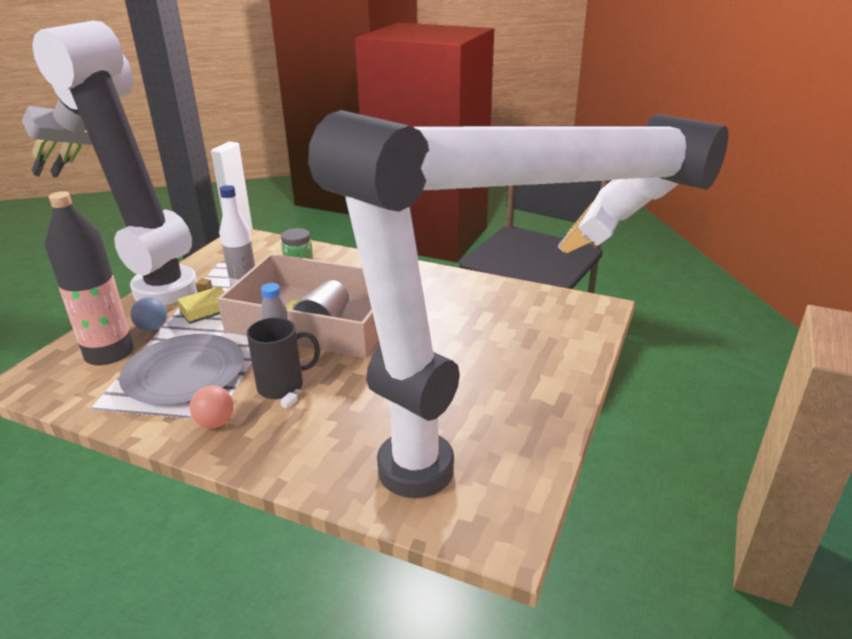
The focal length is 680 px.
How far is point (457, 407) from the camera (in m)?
1.117
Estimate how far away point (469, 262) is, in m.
2.561
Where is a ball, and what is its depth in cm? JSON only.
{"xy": [211, 406], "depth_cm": 104.2}
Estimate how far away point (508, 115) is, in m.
4.832
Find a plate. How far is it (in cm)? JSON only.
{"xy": [180, 368], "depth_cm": 121.2}
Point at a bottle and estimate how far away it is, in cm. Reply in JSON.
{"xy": [86, 284], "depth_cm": 114.8}
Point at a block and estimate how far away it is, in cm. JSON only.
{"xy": [203, 285], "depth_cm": 143.6}
